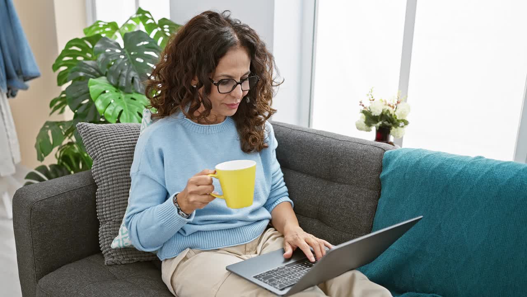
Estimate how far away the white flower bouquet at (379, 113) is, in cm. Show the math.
Endpoints: (359, 111), (409, 123)
Real size ≈ 22.3 cm
Size in the image = √((409 - 359)² + (123 - 111)²) = 51 px
Focal length ≈ 440 px
Depth = focal length × real size / size in the image = 440 × 22.3 / 51 = 192.4 cm
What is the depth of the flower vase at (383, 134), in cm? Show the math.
Endpoints: (377, 127), (393, 144)
Real size ≈ 10.5 cm
Size in the image = √((393 - 377)² + (144 - 127)²) = 23 px
Depth = focal length × real size / size in the image = 440 × 10.5 / 23 = 200.9 cm
